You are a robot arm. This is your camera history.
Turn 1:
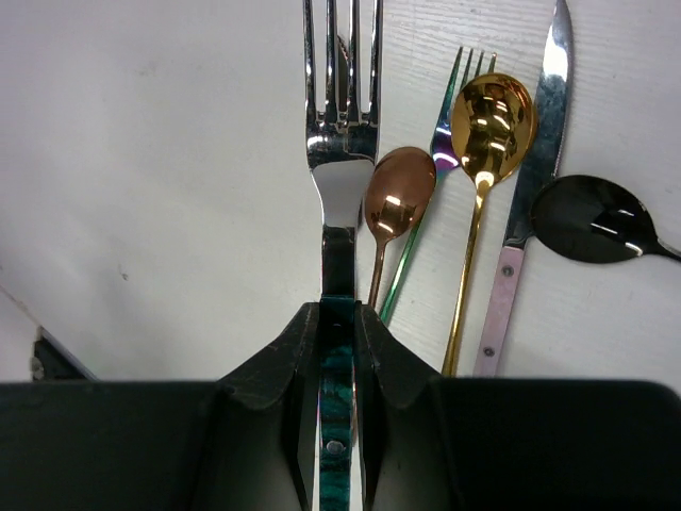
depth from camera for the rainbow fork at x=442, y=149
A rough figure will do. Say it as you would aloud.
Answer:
twenty-three centimetres
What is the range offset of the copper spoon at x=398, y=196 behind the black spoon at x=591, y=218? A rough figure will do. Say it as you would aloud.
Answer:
five centimetres
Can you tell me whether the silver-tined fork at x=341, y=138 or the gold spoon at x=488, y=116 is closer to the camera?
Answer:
the silver-tined fork
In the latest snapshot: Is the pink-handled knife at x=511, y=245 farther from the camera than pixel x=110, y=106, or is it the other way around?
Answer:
pixel x=110, y=106
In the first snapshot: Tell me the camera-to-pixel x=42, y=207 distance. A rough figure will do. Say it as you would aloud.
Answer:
forty-six centimetres
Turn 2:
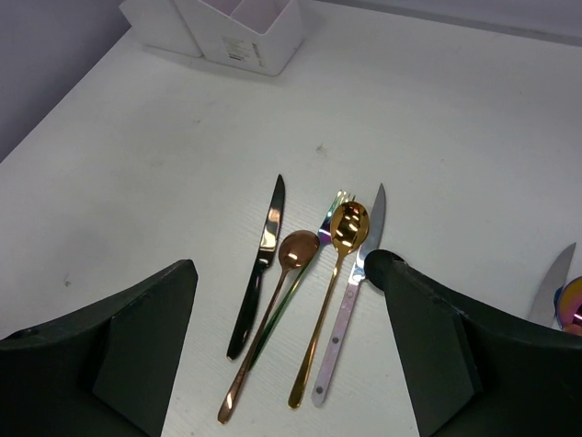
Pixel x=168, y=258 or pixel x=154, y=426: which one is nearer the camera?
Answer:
pixel x=154, y=426
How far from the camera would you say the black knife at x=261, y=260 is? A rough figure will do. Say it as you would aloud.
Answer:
thirty-nine centimetres
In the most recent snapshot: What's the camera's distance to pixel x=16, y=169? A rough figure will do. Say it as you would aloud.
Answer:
fifty-six centimetres
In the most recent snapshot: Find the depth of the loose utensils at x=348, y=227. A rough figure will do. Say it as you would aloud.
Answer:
thirty-seven centimetres
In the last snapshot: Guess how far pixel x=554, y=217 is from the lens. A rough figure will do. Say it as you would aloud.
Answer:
thirty-five centimetres
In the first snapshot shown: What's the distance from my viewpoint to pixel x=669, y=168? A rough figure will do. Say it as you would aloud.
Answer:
eighteen centimetres
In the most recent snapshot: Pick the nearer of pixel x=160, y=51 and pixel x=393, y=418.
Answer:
pixel x=393, y=418
